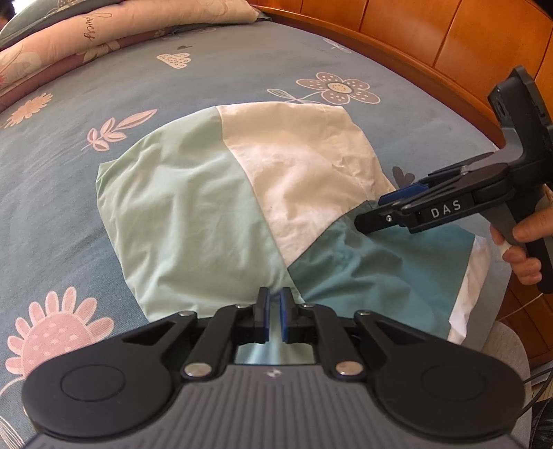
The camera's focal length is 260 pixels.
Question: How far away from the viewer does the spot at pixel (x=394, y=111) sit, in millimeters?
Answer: 414 mm

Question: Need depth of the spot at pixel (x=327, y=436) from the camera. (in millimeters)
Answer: 38 mm

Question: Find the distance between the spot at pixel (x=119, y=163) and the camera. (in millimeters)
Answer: 177 mm

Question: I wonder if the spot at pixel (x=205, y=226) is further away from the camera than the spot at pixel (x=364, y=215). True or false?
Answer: false

